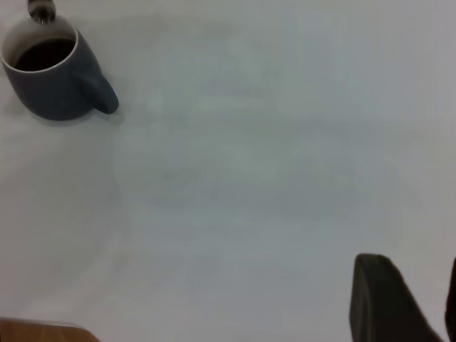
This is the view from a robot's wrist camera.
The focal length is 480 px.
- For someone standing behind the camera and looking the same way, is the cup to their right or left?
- Left
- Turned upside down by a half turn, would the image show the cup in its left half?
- No
